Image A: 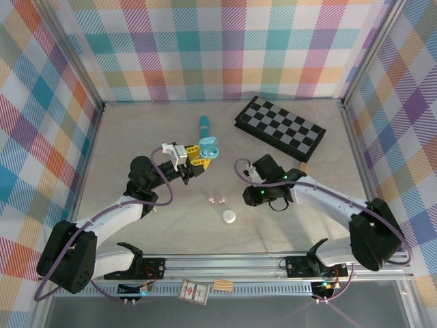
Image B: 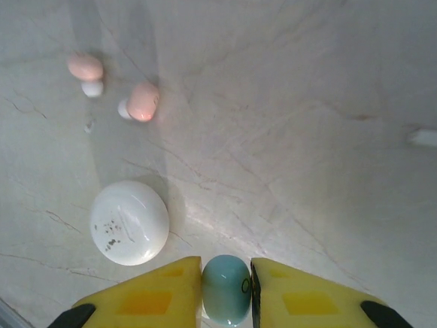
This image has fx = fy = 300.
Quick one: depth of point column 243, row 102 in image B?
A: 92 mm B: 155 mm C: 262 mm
B
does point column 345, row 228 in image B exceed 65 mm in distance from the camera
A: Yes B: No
A
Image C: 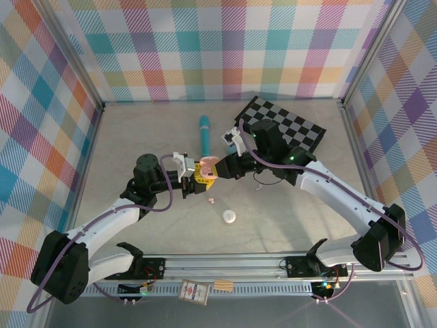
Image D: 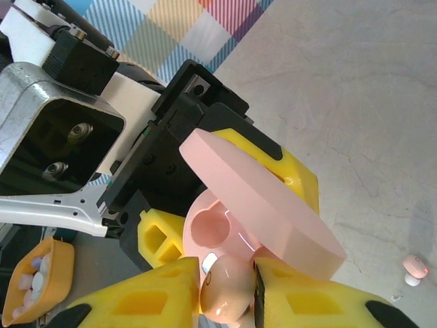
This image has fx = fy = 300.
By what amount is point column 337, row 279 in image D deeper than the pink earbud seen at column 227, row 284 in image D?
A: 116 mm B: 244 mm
B
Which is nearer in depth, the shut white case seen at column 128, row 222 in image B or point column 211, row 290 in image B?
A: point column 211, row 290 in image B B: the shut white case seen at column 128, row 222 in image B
A
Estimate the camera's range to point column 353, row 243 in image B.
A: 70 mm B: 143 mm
B
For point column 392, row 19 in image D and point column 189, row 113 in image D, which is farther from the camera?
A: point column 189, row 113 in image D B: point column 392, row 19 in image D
B
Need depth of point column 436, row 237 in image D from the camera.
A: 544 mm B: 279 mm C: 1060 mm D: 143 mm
B
